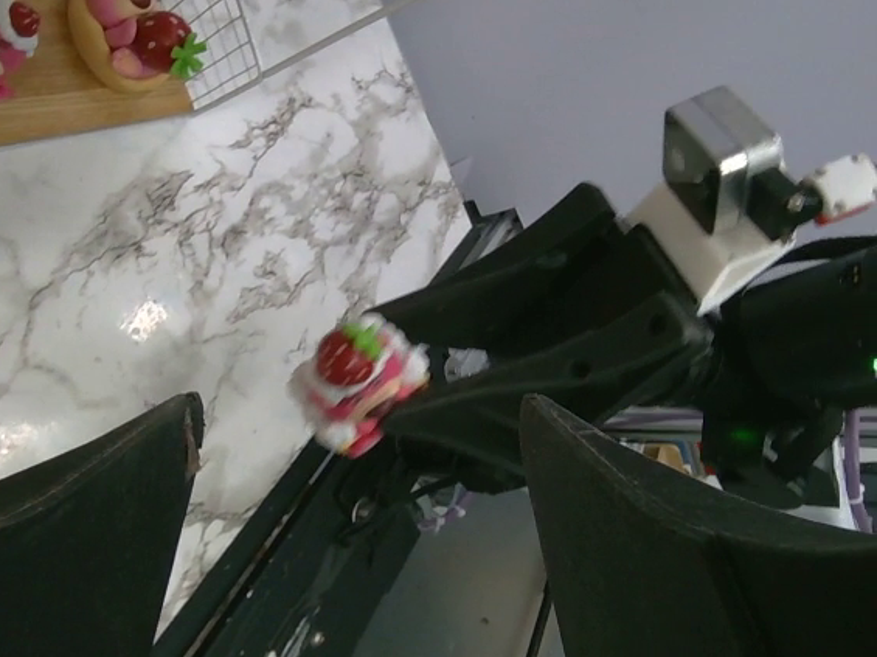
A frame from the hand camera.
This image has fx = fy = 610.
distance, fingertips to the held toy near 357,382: 63 millimeters
